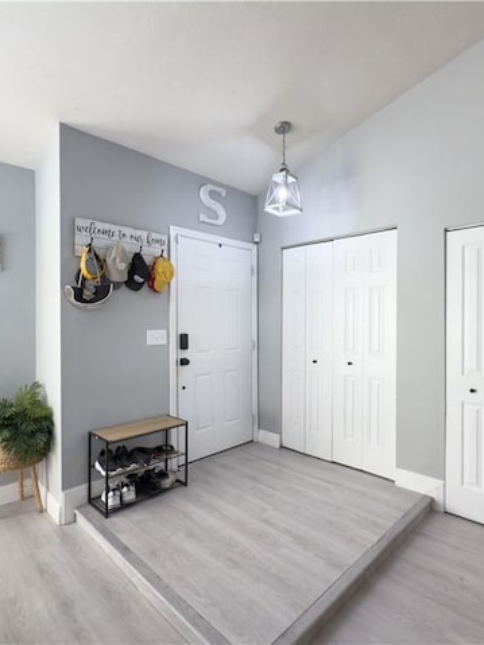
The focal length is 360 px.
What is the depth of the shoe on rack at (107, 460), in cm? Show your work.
Opposite edges: (107, 448), (107, 474)
Actual span: about 18.7 cm
Apparent span = 474 - 448 = 26 px
Distance from the camera = focal length * actual span / apparent span = 360 * 18.7 / 26 = 258.9 cm
